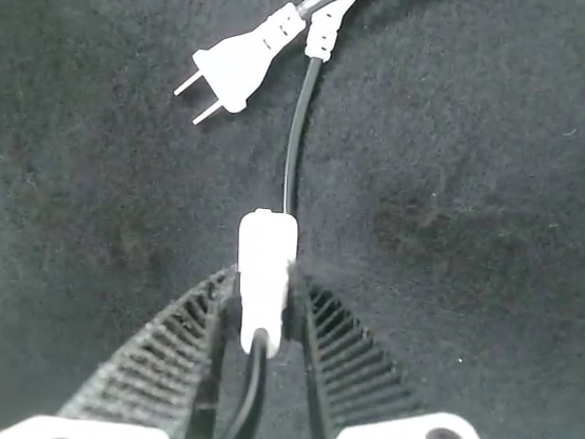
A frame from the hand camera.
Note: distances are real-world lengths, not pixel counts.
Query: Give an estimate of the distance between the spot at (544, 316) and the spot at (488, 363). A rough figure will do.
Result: Approximately 3 cm.
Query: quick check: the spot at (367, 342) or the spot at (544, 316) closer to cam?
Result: The spot at (367, 342).
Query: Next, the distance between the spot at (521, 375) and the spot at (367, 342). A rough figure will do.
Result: Approximately 11 cm.
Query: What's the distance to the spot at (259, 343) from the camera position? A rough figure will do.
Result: Approximately 11 cm.
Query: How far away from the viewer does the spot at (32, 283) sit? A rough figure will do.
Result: Approximately 20 cm.
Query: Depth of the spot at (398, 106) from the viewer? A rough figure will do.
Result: Approximately 17 cm.
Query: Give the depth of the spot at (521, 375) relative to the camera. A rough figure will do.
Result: Approximately 18 cm.
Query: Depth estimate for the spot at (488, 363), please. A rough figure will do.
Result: Approximately 18 cm.
